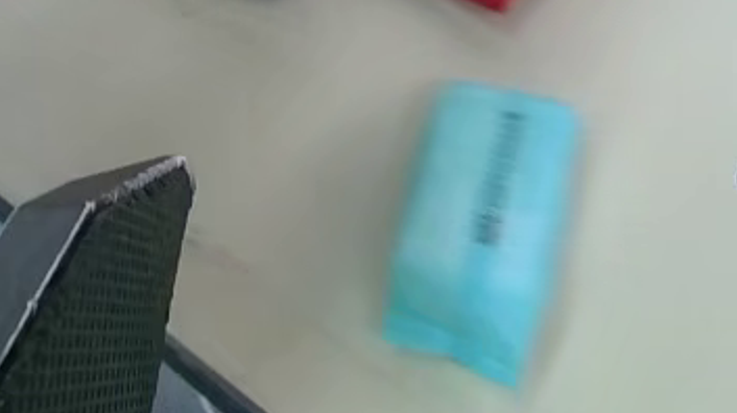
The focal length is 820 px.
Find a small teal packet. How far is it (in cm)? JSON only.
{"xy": [477, 253], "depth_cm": 22.1}
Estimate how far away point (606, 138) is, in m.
0.271
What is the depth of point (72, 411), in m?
0.067
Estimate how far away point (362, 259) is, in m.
0.237
